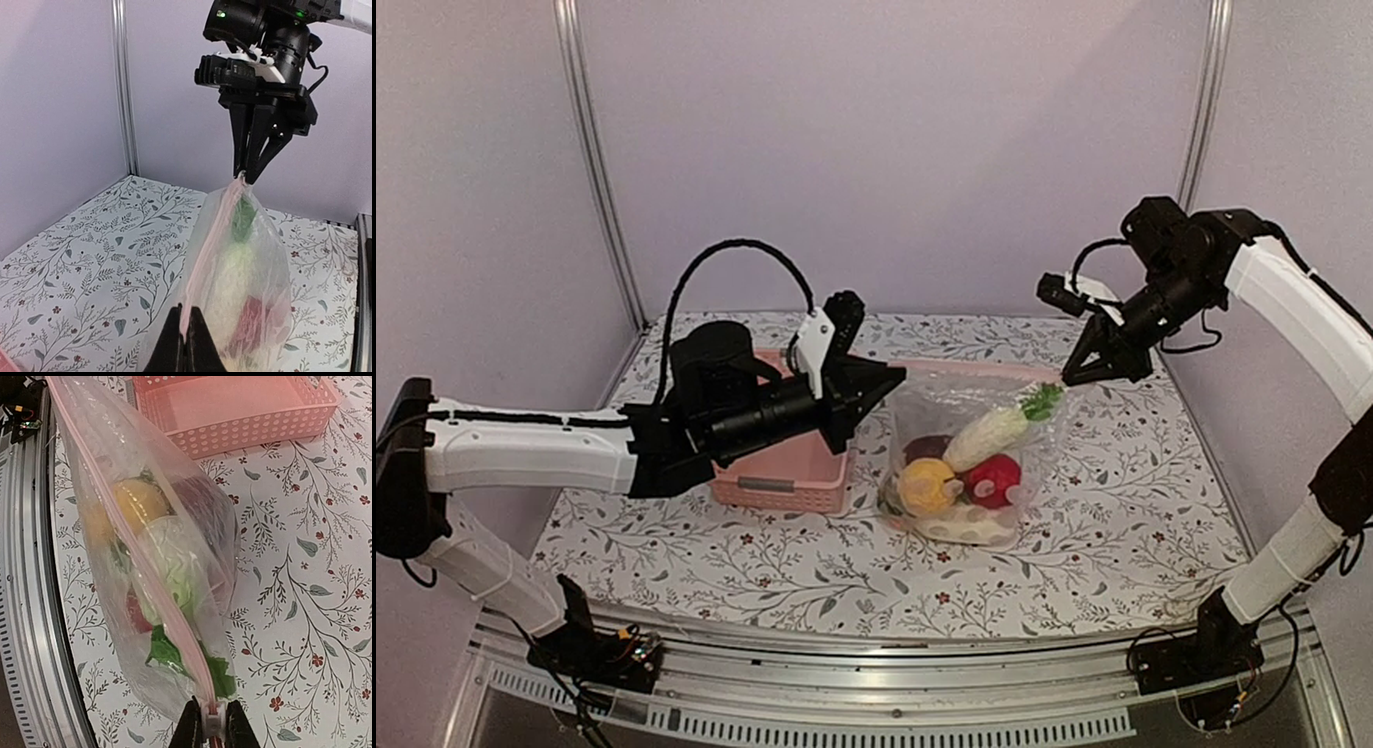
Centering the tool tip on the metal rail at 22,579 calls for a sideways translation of thirty centimetres left.
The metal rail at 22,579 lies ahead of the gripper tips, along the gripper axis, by twenty-seven centimetres.
